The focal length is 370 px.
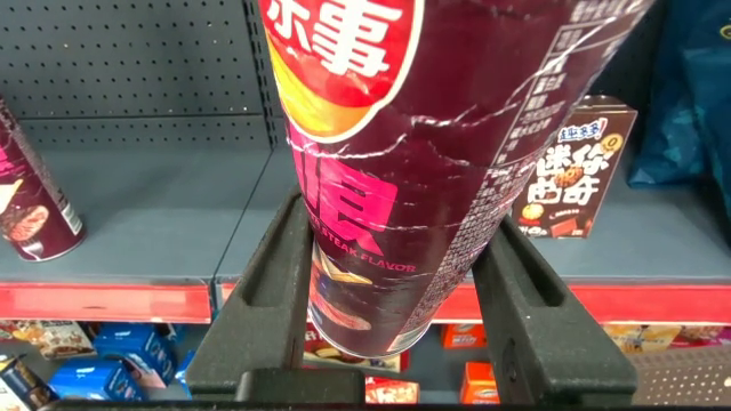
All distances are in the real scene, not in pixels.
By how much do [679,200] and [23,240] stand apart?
73.0 centimetres

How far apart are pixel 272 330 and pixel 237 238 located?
1.272ft

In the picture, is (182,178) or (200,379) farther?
(182,178)

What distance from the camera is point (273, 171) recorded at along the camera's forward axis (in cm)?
53.6

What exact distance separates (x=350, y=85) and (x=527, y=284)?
67 mm

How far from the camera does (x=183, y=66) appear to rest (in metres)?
0.545

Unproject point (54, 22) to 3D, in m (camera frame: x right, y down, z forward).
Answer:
(-0.431, -0.256, 0.518)

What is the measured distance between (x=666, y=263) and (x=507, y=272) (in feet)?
1.282

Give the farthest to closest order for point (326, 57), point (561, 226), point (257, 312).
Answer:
point (561, 226)
point (257, 312)
point (326, 57)

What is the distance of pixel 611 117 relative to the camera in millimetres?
333

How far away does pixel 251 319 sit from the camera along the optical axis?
76 millimetres

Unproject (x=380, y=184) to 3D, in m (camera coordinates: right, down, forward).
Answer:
(0.003, -0.004, 0.068)

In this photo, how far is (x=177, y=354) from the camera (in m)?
0.684

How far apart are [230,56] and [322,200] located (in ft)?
1.737

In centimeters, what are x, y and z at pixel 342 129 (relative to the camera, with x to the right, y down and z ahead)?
(-0.3, -1.2, 6.2)

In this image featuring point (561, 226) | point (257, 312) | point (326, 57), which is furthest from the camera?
point (561, 226)

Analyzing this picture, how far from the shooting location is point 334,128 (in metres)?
0.063

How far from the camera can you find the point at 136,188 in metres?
0.524

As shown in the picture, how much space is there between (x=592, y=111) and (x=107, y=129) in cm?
68.2

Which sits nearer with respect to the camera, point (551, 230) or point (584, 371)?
point (584, 371)

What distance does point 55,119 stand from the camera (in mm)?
614

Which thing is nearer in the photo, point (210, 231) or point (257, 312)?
point (257, 312)

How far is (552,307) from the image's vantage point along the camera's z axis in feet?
0.263
